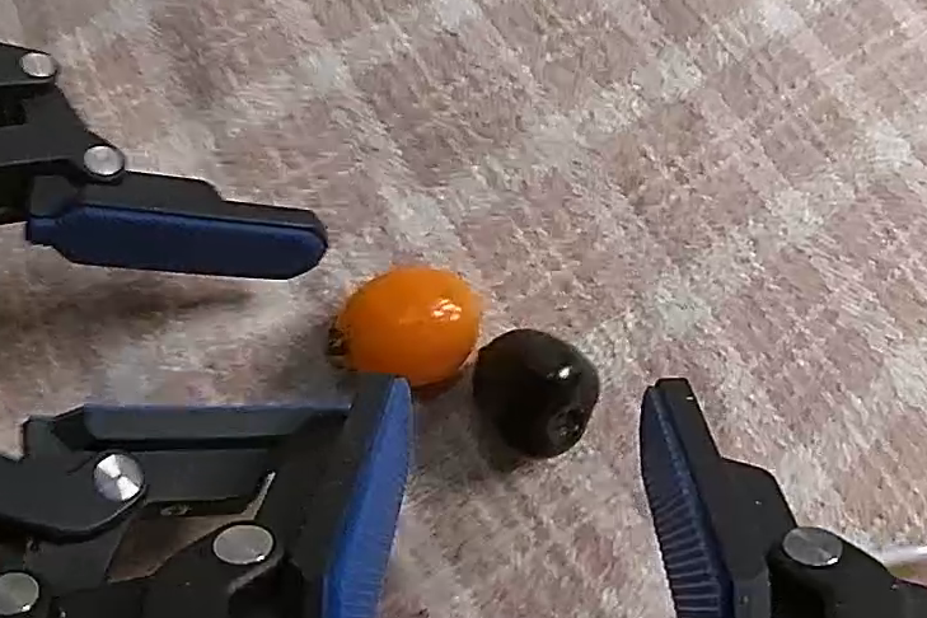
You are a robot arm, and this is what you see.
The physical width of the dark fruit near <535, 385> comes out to 0.025 m.
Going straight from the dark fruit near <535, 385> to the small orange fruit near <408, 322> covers 0.028 m.
